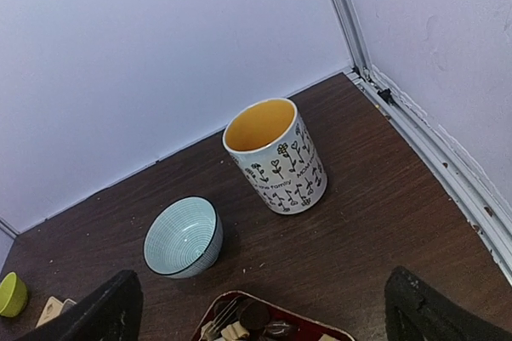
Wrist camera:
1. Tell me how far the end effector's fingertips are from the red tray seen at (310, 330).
Approximately 18.9 cm.
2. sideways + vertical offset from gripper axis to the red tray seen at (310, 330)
Right 4.8 cm and down 16.9 cm.
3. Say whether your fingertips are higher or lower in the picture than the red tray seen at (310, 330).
Higher.
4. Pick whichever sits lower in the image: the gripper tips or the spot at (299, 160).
The gripper tips.
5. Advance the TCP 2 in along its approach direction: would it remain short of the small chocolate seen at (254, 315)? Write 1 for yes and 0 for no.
1
